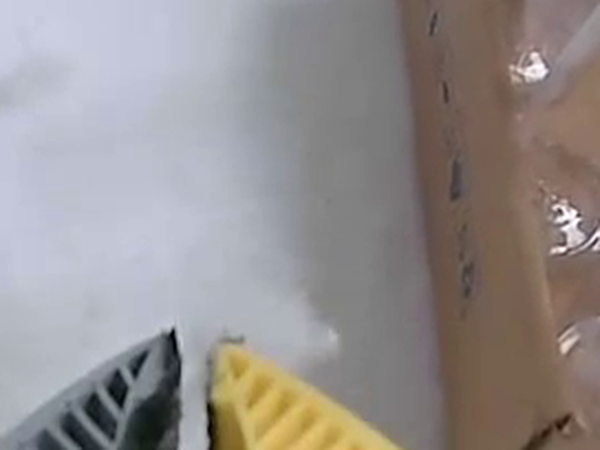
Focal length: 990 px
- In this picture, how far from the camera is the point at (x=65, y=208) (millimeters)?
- 228 millimeters
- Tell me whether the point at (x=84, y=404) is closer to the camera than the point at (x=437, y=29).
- yes
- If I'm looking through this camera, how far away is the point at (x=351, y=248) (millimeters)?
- 231 millimeters
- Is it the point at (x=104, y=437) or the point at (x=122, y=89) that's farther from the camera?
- the point at (x=122, y=89)
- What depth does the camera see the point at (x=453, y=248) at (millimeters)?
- 211 millimeters
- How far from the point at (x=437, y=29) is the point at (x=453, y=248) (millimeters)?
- 58 millimeters
